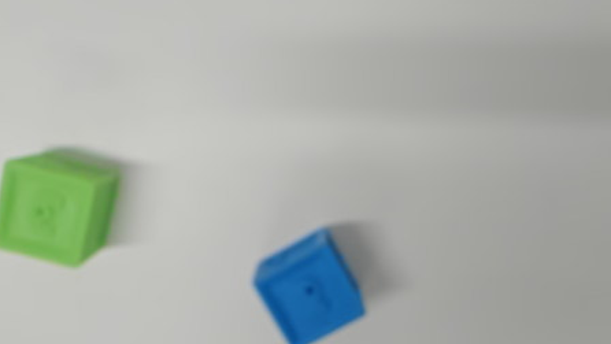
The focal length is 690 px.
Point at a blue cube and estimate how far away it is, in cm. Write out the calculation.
Location: (310, 288)
Edges: (286, 246), (332, 332)
Apparent size = sqrt((332 - 286)^2 + (332 - 246)^2) = 98 px
True size ≈ 6.5 cm
Depth = focal length * true size / apparent size = 690 * 6.5 / 98 = 45.8 cm
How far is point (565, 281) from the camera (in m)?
0.472
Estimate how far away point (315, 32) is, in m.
0.448
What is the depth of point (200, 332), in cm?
48.7
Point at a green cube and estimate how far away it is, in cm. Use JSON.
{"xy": [52, 209], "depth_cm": 42.5}
